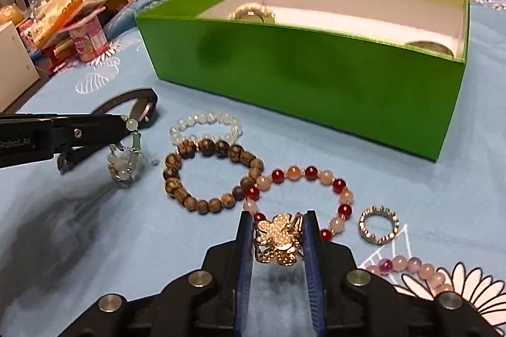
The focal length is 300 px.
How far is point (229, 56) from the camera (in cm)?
21.6
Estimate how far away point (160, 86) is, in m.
0.286
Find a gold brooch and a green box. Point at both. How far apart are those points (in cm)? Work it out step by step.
Gold brooch: pixel (278, 239), depth ≈ 11.5 cm
Green box: pixel (382, 90), depth ≈ 16.6 cm
Difference across the image ≈ 9.0 cm
Depth difference = 16.6 - 11.5 = 5.1 cm
Total distance = √(difference across the image² + depth difference²) = √(9.0² + 5.1²) = 10.3 cm
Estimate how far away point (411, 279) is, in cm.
13.0
